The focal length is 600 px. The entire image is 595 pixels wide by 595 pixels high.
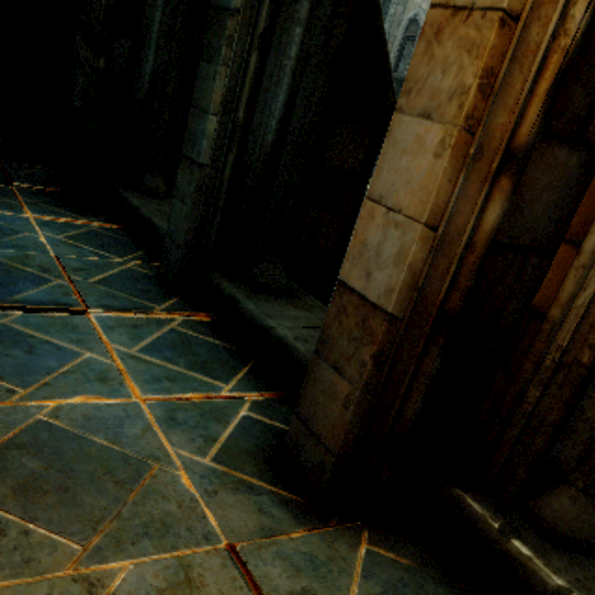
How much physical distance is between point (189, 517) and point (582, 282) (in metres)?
1.73

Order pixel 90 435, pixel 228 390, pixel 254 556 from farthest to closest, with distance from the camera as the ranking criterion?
pixel 228 390 → pixel 90 435 → pixel 254 556

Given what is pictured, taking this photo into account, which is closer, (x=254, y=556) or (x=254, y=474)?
(x=254, y=556)

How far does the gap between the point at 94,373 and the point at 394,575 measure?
1871 millimetres

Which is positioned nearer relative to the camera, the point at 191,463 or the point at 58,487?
the point at 58,487

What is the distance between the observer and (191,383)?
11.0ft

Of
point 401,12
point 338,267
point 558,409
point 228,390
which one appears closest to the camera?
point 558,409

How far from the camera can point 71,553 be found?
6.34ft

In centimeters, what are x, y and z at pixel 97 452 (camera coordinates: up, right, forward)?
(-69, -89, 251)

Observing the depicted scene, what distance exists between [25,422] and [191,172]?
7.88ft

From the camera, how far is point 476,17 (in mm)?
2110

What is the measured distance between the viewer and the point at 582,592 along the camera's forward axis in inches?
83.1

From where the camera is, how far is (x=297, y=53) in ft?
13.1

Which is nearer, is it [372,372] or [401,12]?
[372,372]

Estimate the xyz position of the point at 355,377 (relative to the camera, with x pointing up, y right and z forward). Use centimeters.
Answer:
(-34, 23, 244)

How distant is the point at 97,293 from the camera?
419 centimetres

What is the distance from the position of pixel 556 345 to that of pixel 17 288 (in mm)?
3247

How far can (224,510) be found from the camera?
2414mm

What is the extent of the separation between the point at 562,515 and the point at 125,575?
168cm

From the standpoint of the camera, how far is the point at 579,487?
2.36 meters

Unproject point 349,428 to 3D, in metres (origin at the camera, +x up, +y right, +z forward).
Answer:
(-0.56, 0.21, 2.47)

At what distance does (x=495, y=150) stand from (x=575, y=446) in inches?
46.6

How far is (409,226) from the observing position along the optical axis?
2.27 meters
